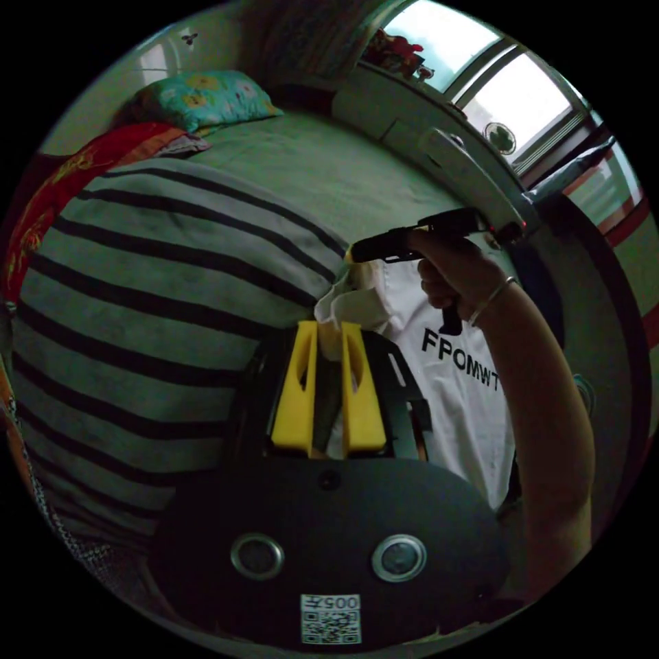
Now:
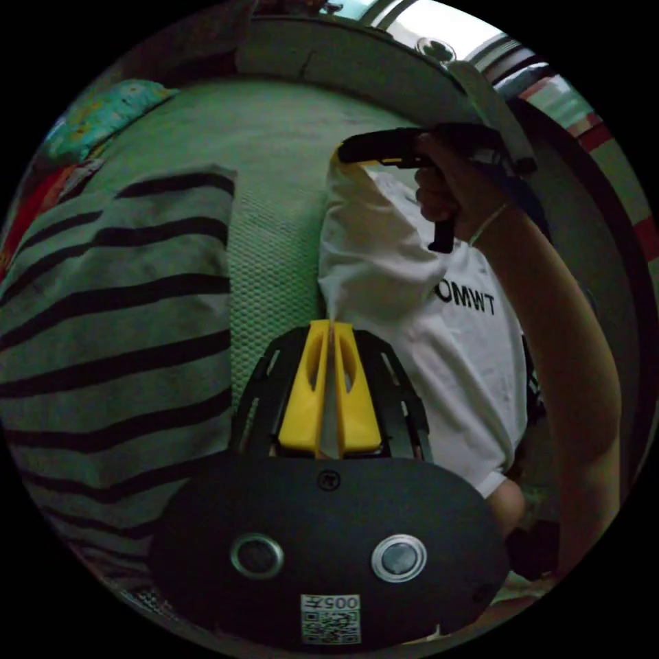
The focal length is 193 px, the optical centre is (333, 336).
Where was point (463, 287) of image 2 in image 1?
[475, 362]
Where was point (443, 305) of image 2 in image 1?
[457, 371]
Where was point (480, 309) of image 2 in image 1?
[485, 383]
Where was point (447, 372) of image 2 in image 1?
[450, 426]
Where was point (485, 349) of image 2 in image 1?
[483, 417]
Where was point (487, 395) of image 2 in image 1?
[477, 456]
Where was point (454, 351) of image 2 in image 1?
[458, 411]
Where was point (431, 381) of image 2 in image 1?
[436, 429]
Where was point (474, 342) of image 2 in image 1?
[475, 409]
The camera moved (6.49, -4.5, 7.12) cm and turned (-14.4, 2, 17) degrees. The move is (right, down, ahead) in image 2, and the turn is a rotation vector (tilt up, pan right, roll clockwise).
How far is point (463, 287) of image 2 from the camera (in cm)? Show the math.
Same point in image 1: (475, 362)
Lens distortion: too large to triangulate
Depth ≈ 39.3 cm
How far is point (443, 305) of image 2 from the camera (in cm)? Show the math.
Same point in image 1: (457, 371)
Lens distortion: too large to triangulate
Depth ≈ 35.5 cm
